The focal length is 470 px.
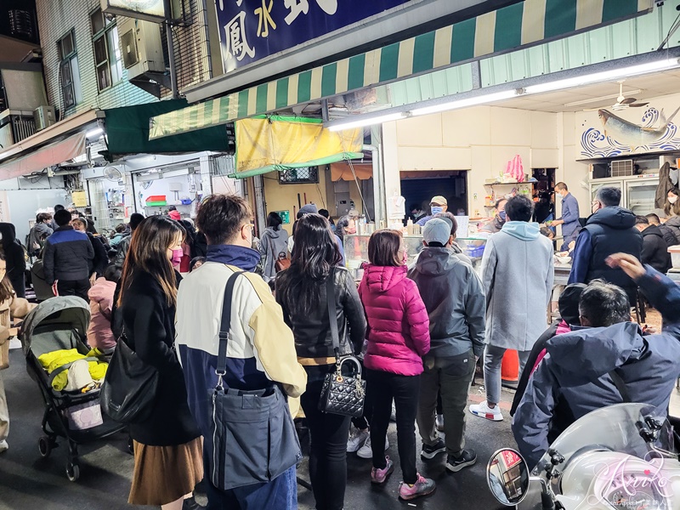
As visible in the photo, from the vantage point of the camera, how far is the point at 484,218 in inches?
427

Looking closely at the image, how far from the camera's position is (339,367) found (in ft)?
9.69

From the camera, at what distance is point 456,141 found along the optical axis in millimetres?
10992

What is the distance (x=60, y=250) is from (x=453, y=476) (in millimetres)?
6713

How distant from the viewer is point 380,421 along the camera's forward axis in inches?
135

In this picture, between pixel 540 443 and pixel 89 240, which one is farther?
pixel 89 240

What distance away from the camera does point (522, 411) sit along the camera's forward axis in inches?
86.4

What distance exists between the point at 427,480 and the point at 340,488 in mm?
839

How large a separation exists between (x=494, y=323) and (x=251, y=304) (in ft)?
10.0

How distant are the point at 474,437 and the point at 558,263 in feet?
11.3

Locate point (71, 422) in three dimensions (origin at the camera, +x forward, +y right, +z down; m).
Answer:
(3.96, -2.25, 1.40)

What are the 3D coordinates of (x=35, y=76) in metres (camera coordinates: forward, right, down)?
(14.59, -9.43, -5.51)

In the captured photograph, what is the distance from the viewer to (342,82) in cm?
384

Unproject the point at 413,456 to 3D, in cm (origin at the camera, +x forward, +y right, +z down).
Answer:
(341, 53, 145)

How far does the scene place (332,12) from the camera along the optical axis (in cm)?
441

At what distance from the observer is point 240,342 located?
215cm

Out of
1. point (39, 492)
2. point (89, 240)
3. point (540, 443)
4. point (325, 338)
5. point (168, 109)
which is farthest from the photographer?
point (89, 240)

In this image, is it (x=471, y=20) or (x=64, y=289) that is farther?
(x=64, y=289)

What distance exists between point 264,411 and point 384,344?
4.40 ft

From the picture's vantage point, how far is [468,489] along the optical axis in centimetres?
353

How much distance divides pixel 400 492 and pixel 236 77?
4.54m

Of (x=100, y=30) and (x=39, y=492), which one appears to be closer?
(x=39, y=492)

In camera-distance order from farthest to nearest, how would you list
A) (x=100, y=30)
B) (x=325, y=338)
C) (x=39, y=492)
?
(x=100, y=30) → (x=39, y=492) → (x=325, y=338)
